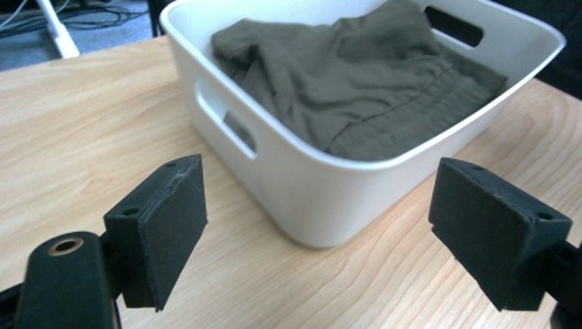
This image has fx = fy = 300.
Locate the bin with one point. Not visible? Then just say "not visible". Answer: (x=323, y=206)
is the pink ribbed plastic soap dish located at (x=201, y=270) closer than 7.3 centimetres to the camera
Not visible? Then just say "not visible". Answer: not visible
